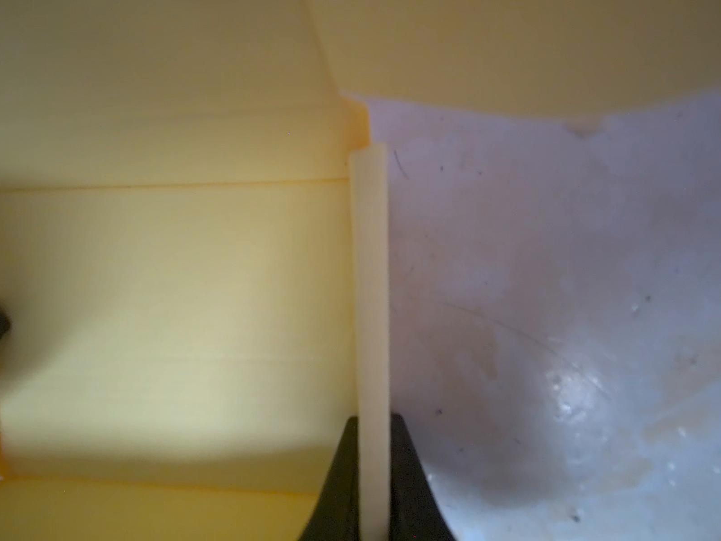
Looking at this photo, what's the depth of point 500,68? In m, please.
~0.074m
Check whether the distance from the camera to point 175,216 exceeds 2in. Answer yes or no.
yes
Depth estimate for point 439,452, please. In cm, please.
~9.7cm
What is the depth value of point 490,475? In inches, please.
~3.6in
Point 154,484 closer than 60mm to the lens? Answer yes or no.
no
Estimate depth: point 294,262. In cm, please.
~9.5cm
